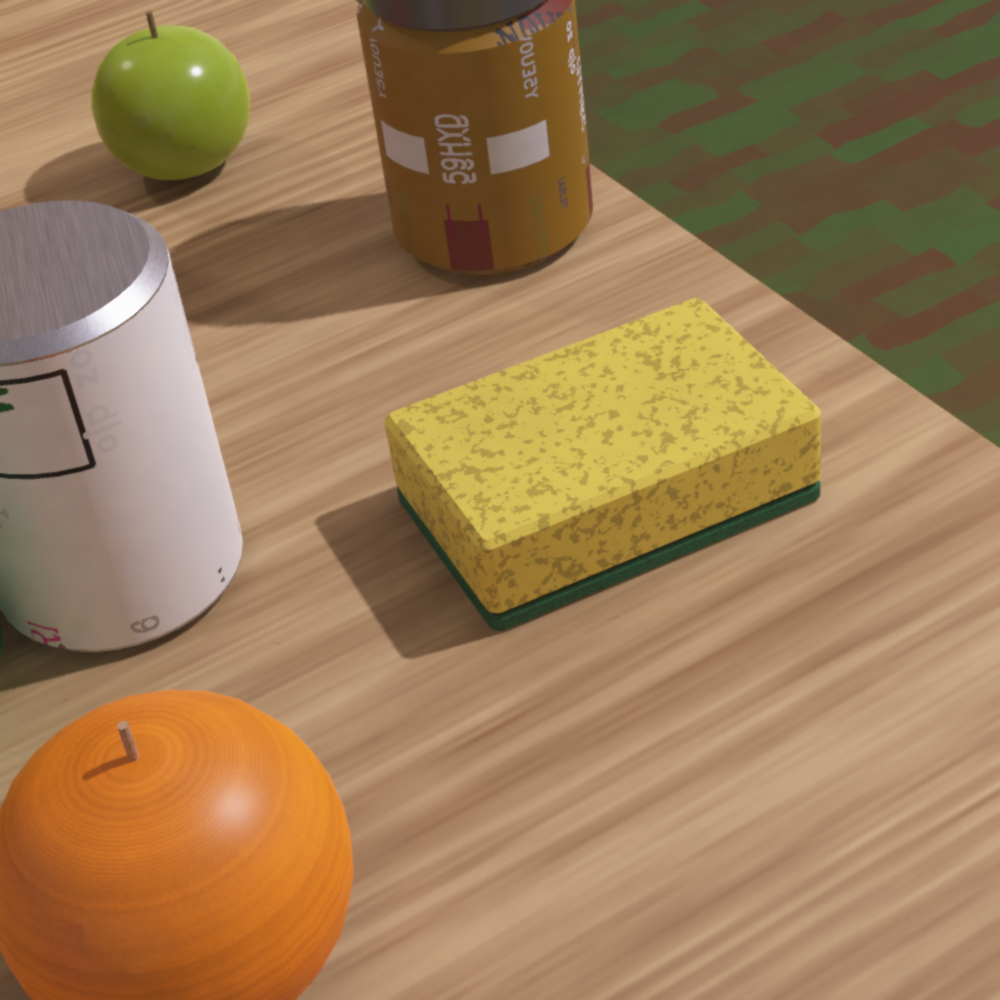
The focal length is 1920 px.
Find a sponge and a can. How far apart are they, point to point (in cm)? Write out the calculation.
Sponge: pixel (603, 460), depth ≈ 53.9 cm
Can: pixel (103, 437), depth ≈ 50.1 cm
Offset across the image ≈ 13.3 cm
Depth offset = 53.9 - 50.1 = 3.8 cm
Straight-line distance = √(offset across the image² + depth offset²) = √(13.3² + 3.8²) = 13.8 cm
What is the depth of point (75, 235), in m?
0.515
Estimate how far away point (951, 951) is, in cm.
44.3
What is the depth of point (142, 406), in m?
0.504
